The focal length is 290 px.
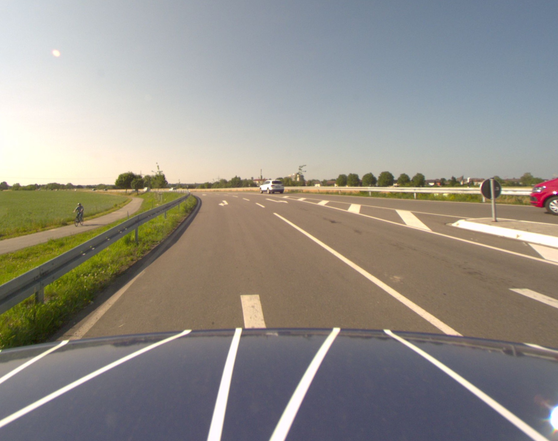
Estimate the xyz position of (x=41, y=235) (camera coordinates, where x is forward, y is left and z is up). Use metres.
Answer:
(15.89, 14.38, -0.96)

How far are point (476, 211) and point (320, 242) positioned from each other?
933 centimetres

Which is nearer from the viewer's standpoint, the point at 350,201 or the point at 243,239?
the point at 243,239

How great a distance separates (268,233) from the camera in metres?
9.35

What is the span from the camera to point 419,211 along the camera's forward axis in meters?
14.1

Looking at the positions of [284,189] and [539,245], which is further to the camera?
[284,189]

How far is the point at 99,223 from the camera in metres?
22.5

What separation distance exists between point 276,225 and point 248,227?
111 cm

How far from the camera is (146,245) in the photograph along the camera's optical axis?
7.26 meters

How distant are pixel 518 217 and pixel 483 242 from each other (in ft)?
17.5

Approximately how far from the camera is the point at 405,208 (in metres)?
15.5

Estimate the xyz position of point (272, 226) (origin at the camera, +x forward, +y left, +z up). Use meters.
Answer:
(10.62, 0.31, -0.20)

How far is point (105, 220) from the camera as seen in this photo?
24.8 meters

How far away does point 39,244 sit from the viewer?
1244 cm

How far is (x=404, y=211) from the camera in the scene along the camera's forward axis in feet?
46.9

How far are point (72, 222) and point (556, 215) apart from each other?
29672 millimetres

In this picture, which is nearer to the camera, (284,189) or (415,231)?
(415,231)

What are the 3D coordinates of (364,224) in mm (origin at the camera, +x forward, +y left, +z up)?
(10886, -2927, -78)

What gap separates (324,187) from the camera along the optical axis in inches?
1181

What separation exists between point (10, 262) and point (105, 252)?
22.6 feet

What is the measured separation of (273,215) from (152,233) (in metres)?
6.35

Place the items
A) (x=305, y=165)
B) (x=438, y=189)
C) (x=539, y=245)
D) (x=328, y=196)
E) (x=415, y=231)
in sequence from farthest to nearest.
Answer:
(x=305, y=165) > (x=328, y=196) > (x=438, y=189) > (x=415, y=231) > (x=539, y=245)

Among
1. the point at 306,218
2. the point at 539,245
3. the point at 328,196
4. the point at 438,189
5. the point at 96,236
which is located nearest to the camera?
the point at 539,245
